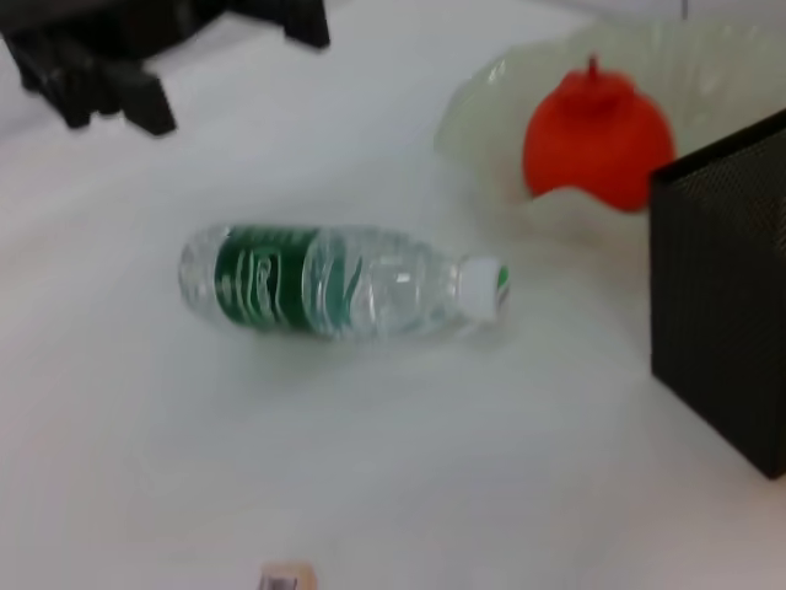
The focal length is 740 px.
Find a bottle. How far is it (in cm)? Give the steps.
Position in the image: (361, 283)
Opposite edges: (179, 279), (507, 286)
Apparent span = sqrt((507 - 179)**2 + (286 - 279)**2) = 328 px
Physical span ~ 17.9 cm
Distance = focal length * physical span / apparent span = 740 * 17.9 / 328 = 40.4 cm
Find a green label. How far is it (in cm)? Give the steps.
Position in the image: (260, 261)
Opposite edges: (262, 330), (266, 228)
Apparent span = sqrt((266 - 262)**2 + (330 - 228)**2) = 102 px
Physical span ~ 5.5 cm
Distance = focal length * physical span / apparent span = 740 * 5.5 / 102 = 39.9 cm
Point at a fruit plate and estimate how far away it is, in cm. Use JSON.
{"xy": [714, 74], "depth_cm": 47.3}
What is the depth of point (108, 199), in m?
0.601
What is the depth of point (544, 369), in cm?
35.9
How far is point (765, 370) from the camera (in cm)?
26.1
